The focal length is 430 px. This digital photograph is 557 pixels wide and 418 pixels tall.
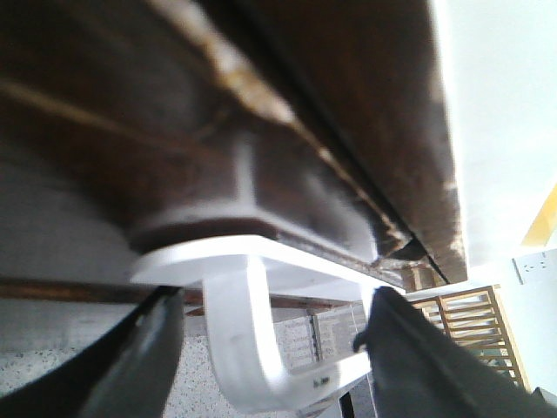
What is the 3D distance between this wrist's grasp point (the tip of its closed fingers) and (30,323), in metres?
0.080

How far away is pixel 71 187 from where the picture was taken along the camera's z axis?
2.24 inches

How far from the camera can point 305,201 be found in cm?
7.8

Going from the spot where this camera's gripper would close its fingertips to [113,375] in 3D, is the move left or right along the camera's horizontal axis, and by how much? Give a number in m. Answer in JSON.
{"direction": "left", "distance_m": 0.027}

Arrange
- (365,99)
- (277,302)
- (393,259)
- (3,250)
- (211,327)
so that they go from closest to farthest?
1. (365,99)
2. (3,250)
3. (211,327)
4. (393,259)
5. (277,302)

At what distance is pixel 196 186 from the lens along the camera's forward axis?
0.208 feet

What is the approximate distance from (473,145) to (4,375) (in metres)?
0.229

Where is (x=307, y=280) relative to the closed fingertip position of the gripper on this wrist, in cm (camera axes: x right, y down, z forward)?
(0.9, -0.6, 1.4)

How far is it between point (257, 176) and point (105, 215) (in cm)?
2.5

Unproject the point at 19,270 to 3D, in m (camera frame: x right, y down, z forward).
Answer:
(-0.051, 0.015, 0.085)

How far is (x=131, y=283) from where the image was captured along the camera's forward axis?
110mm

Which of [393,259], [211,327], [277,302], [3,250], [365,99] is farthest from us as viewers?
[277,302]

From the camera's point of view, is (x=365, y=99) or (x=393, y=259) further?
(x=393, y=259)

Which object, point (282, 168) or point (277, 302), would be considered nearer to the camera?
point (282, 168)

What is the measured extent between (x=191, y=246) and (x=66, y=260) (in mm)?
25

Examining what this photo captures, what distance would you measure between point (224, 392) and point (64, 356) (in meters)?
0.189

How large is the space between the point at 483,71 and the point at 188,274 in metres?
0.067

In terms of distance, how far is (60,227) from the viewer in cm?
6.9

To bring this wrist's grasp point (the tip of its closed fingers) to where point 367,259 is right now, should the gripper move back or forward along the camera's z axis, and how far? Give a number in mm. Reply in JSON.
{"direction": "forward", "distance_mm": 35}

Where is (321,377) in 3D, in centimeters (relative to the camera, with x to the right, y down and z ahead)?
(1.1, 4.6, 10.8)

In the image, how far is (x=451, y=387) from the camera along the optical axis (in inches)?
2.78

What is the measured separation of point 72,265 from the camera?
87 mm

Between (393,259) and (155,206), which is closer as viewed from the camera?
(155,206)

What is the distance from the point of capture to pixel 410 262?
185 millimetres

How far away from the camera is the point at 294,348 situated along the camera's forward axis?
1.795 feet

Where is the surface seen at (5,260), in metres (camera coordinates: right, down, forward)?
(-0.049, 0.012, 0.078)
